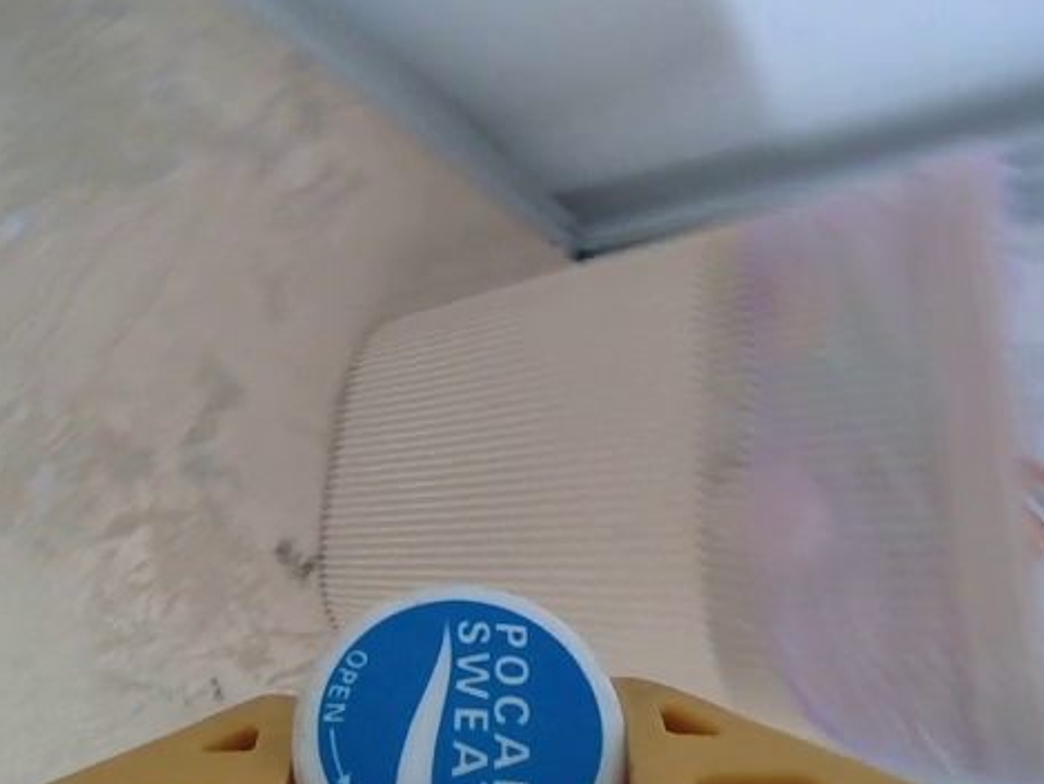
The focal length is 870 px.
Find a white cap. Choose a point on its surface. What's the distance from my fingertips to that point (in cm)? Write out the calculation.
Where the fingertips would meet: pixel (450, 729), depth ≈ 9.4 cm
White cap: pixel (459, 729), depth ≈ 7.4 cm
Forward = object depth - fingertip depth = 7.4 - 9.4 = -2.0 cm
Right of the fingertips ≈ 0.1 cm
Down from the fingertips ≈ -0.7 cm
Straight-line distance = √(forward² + right² + down²) = √((-2.0)² + 0.1² + (-0.7)²) = 2.1 cm
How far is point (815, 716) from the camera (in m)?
0.297
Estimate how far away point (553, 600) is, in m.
0.345
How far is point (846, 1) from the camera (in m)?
0.556
